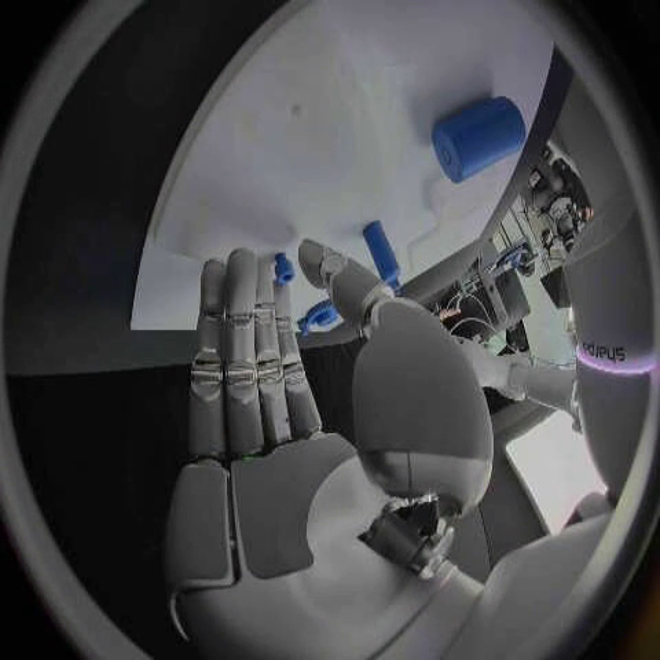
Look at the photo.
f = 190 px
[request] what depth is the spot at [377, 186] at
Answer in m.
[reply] Looks like 0.11 meters.
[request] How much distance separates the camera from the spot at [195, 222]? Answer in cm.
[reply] Approximately 8 centimeters.
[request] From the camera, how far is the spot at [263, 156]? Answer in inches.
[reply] About 3 inches from the camera.
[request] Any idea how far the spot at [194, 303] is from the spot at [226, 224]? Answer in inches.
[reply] Best guess: 3 inches.
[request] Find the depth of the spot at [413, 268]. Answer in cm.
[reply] That's 29 centimeters.
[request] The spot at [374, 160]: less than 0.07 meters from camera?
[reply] Nope
